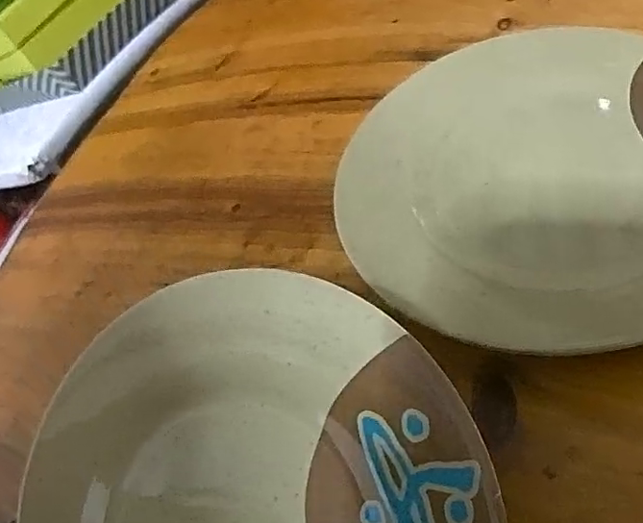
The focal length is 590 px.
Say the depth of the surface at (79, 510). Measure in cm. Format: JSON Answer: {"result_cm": 15.9}
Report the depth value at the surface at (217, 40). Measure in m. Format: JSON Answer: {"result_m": 0.390}
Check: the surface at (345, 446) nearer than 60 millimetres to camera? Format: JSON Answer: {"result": false}
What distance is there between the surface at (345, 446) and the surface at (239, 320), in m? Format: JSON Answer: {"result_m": 0.046}
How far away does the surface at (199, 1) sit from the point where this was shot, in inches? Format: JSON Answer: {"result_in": 21.4}
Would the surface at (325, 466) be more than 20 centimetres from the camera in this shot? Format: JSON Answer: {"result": false}
